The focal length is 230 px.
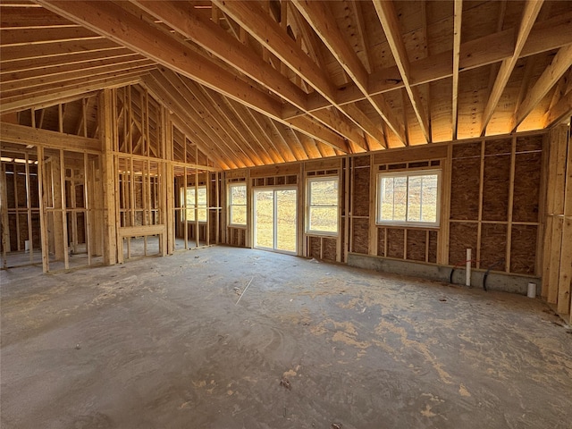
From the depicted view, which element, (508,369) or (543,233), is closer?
(508,369)

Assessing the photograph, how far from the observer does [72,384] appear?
6.93ft

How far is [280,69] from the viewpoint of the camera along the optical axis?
3.83 metres

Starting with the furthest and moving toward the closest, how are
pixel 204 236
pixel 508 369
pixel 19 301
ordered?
pixel 204 236, pixel 19 301, pixel 508 369

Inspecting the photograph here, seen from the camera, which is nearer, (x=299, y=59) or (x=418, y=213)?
(x=299, y=59)

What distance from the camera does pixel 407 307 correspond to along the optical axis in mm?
3752

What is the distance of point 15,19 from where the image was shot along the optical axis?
2.58 metres

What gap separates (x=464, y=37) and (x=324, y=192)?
169 inches

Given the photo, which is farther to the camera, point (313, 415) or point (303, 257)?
point (303, 257)

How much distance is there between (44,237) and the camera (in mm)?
5410

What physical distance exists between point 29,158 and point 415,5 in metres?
10.5

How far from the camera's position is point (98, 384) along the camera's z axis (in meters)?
2.11

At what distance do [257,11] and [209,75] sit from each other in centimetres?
107

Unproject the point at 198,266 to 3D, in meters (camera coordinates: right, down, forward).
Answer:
(-2.31, 1.39, 6.11)

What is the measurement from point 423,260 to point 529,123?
10.8ft

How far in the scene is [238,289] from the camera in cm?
451

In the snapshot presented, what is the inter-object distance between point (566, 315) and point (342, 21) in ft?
17.9

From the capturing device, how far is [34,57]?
3.11 metres

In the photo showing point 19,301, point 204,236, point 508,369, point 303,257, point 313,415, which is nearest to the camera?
point 313,415

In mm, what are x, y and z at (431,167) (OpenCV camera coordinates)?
(3333, -1077, 5281)

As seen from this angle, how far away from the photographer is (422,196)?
5477mm

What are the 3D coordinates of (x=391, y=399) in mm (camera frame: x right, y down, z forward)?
(898, 1586, 1968)

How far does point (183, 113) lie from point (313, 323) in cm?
699
